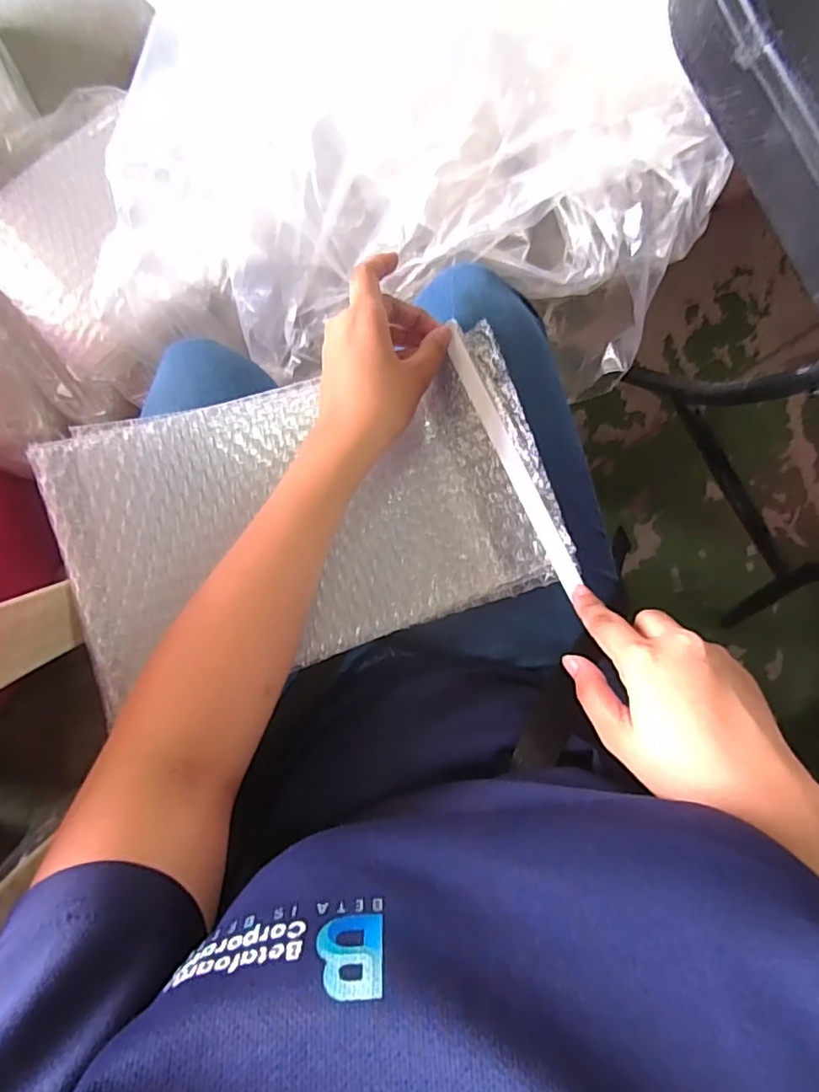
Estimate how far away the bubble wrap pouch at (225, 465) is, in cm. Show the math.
Endpoints: (68, 579), (536, 451)
Physical span: about 31.7 cm
Span in pixels = sqrt((536 - 68)^2 + (579 - 451)^2) = 485 px
Focal length: about 580 px
Distance = focal length * physical span / span in pixels = 580 * 31.7 / 485 = 37.9 cm
